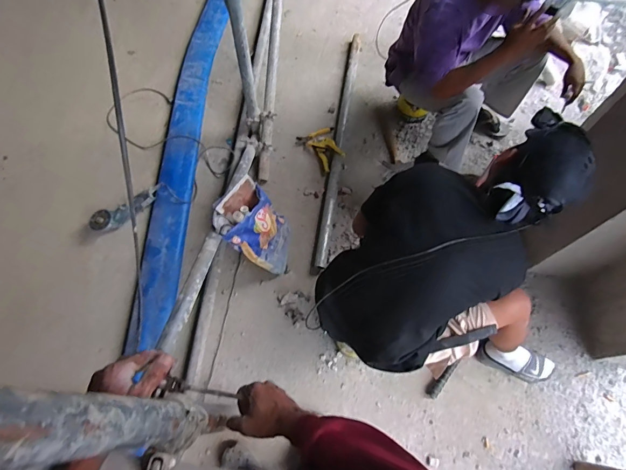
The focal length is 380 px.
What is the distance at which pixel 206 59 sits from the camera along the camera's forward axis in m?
2.000

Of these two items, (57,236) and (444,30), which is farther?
(57,236)

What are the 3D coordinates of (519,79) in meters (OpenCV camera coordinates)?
(0.848, -0.639, 1.545)

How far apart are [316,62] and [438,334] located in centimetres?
161.5

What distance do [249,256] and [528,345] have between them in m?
1.118

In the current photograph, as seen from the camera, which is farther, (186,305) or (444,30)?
(444,30)

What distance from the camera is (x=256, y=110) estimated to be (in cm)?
167.8

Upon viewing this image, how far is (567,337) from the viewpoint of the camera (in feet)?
4.540

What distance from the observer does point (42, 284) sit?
1.527 meters

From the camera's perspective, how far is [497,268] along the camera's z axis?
0.913 metres

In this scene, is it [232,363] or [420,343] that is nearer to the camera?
[420,343]

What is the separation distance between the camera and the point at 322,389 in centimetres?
135.6

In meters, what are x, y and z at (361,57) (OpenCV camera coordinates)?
(0.257, -0.932, 1.979)

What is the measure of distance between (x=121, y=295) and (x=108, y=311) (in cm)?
7.7

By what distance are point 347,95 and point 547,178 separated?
4.167 feet

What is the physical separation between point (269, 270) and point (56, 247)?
955mm

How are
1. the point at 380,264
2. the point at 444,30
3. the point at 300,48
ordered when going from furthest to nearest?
1. the point at 300,48
2. the point at 444,30
3. the point at 380,264

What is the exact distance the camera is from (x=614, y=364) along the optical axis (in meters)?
1.345

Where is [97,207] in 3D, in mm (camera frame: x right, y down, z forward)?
(-964, -124, 1678)

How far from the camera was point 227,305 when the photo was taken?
147.9 cm

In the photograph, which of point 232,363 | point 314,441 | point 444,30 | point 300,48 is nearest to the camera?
point 314,441

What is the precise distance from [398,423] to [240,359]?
609 millimetres

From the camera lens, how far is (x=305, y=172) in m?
1.733
